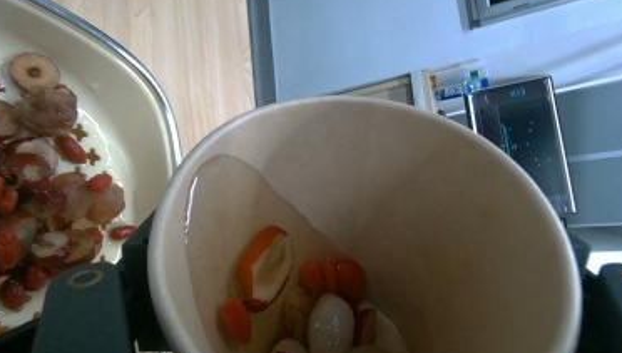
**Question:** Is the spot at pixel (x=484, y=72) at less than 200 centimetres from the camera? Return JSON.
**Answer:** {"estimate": true}

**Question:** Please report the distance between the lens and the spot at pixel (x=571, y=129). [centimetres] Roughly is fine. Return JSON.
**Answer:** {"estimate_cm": 174}

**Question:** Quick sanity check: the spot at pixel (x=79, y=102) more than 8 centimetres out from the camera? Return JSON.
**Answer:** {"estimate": true}

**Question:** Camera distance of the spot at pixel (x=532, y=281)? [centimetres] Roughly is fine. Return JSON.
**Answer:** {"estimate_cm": 7}

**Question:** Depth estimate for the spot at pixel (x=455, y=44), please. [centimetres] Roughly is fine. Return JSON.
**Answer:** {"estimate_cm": 134}

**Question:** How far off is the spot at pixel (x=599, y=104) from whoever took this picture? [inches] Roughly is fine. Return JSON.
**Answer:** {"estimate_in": 67}

